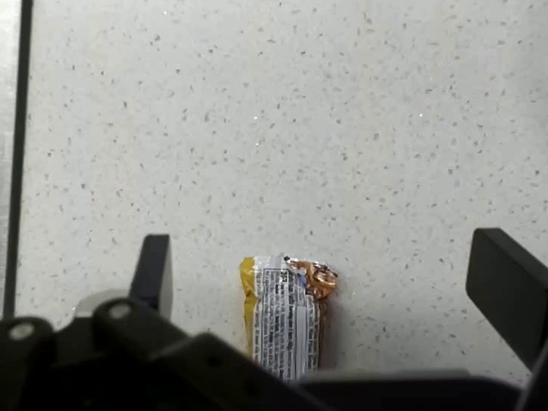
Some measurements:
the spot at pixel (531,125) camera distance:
12 in
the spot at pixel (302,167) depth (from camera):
12 in
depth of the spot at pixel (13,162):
12 in
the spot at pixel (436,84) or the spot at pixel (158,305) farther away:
The spot at pixel (436,84)
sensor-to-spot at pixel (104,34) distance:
12 in
